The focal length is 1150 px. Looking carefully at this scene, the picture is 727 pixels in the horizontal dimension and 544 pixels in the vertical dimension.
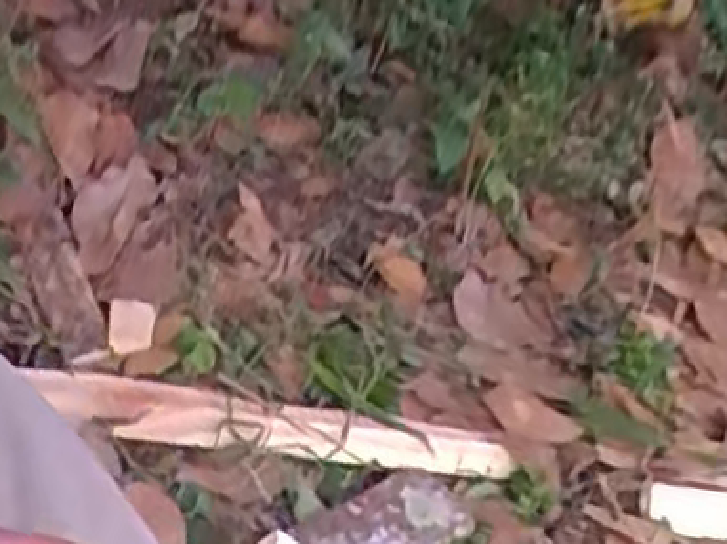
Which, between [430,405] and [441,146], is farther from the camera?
[441,146]

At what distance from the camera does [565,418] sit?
1045 mm

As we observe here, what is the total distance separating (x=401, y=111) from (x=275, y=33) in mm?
177

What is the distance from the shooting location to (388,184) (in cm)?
127.2

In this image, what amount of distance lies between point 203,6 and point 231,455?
1.896ft

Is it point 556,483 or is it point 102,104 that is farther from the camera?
point 102,104

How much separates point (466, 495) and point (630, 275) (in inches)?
15.02

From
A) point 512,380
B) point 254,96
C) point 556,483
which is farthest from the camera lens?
point 254,96

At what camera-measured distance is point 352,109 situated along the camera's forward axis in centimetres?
126.1

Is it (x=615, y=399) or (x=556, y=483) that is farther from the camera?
(x=615, y=399)

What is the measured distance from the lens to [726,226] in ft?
4.393

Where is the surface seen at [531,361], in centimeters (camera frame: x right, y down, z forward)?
(16.2, 8.7, 112.1)

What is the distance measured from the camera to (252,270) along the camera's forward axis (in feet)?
3.672

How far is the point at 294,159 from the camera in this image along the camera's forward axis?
1.227 metres

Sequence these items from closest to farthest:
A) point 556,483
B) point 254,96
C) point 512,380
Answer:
point 556,483 < point 512,380 < point 254,96

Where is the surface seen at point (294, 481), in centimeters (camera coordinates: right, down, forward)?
(-5.6, 17.2, 93.5)

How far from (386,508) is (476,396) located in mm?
170

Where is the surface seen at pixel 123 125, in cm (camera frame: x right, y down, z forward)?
(-23.7, -14.5, 113.5)

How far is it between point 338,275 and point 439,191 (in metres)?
0.177

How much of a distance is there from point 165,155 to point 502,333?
1.252 feet

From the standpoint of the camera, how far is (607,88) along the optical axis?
1.306 m

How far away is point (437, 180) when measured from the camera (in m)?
1.250

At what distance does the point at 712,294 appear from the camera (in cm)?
121.6
